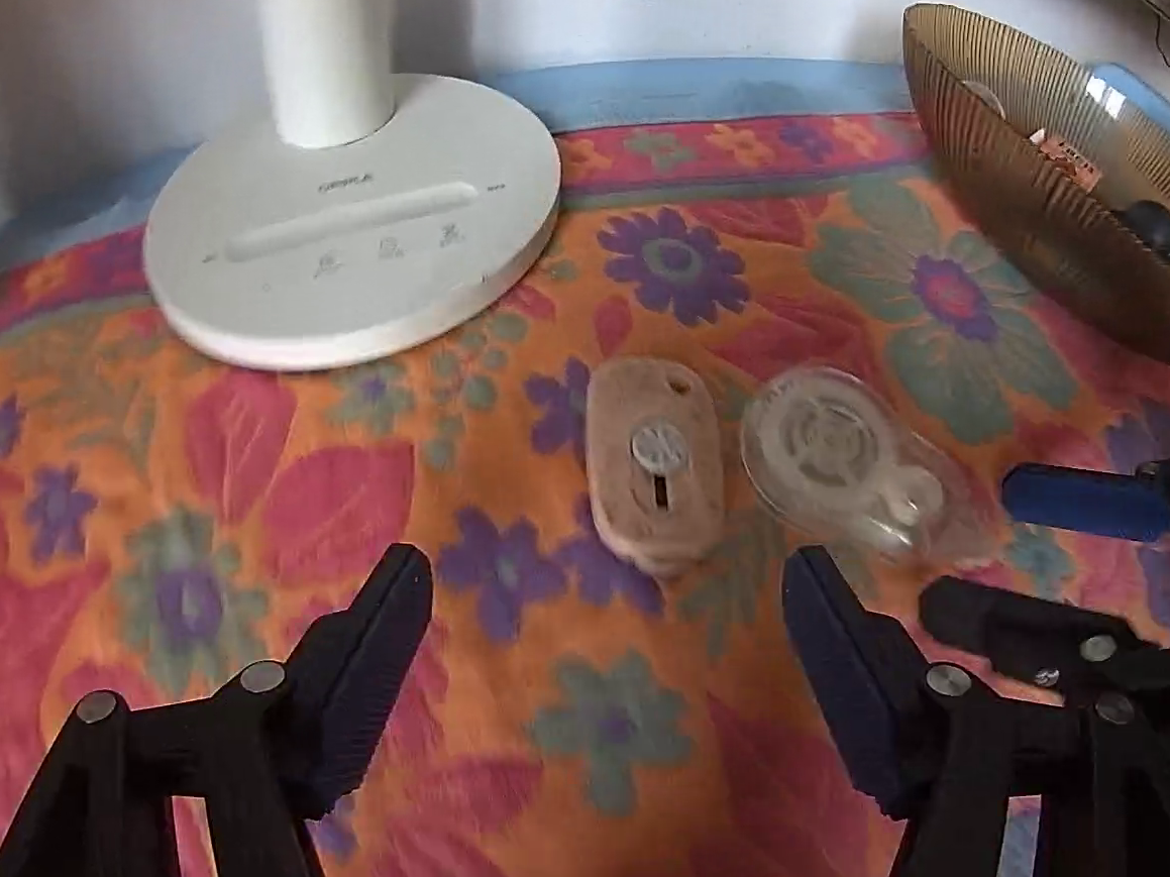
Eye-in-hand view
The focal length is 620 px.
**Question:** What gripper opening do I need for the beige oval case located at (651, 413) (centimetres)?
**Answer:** roughly 3.4 cm

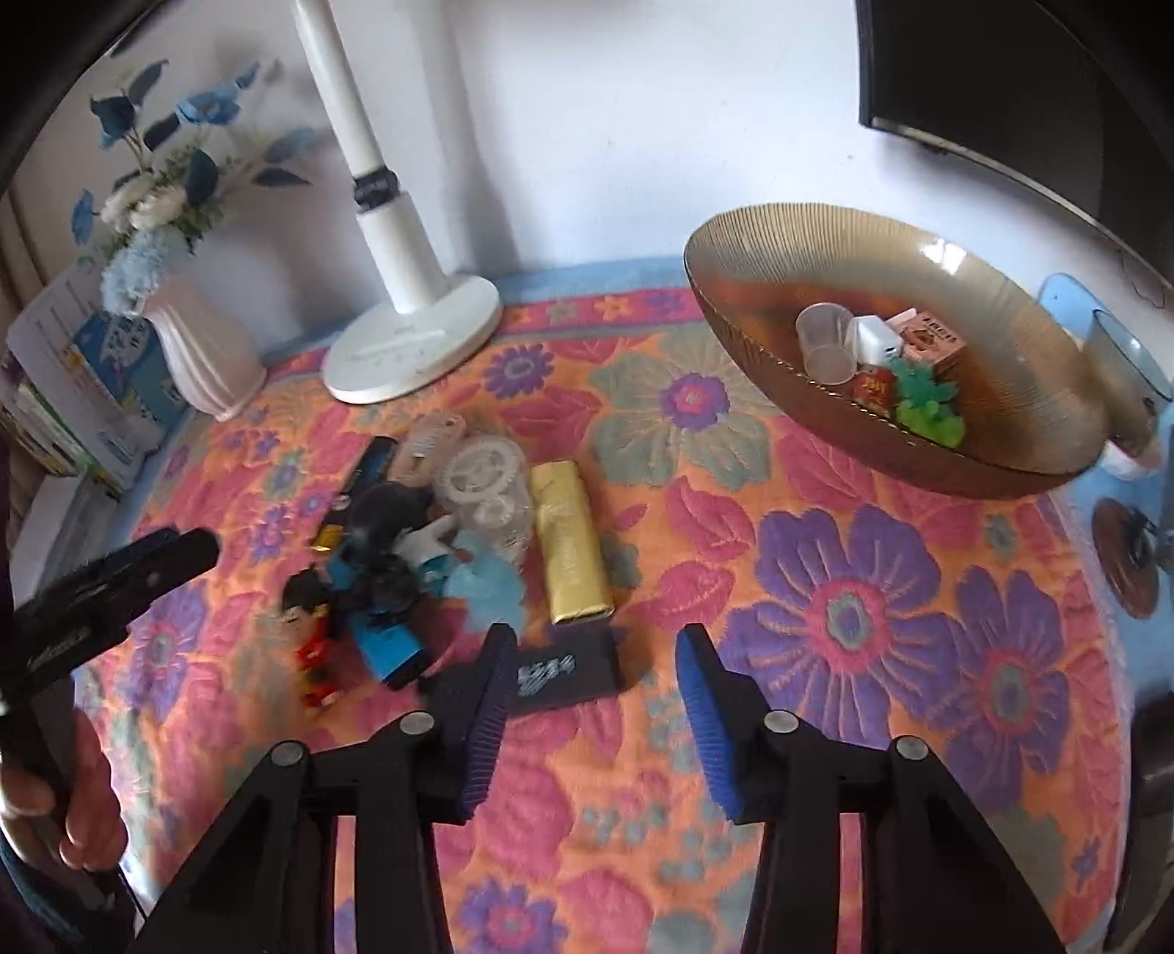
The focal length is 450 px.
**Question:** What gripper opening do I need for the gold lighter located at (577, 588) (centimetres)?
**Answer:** roughly 2.4 cm

